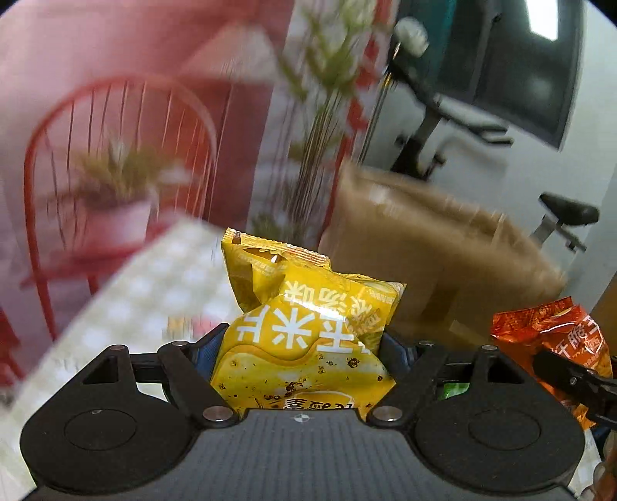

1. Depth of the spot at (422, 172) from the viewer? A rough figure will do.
101 cm
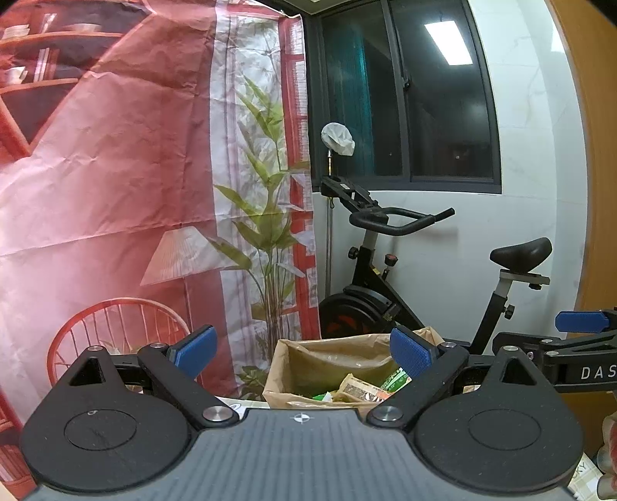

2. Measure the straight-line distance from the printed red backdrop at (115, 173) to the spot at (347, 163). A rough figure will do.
133 cm
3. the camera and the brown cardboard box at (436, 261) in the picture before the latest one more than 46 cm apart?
no
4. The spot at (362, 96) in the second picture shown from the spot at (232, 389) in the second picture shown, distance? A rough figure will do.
158 cm
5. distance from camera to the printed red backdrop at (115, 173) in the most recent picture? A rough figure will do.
48 cm
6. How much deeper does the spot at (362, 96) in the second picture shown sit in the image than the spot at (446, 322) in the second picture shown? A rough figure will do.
22 cm
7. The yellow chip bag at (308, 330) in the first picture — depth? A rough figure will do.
11 cm
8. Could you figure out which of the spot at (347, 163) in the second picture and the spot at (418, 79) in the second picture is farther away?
the spot at (347, 163) in the second picture
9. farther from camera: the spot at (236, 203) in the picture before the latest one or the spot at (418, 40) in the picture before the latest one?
the spot at (418, 40) in the picture before the latest one
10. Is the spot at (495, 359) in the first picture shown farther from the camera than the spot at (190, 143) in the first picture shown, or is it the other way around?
the spot at (190, 143) in the first picture shown
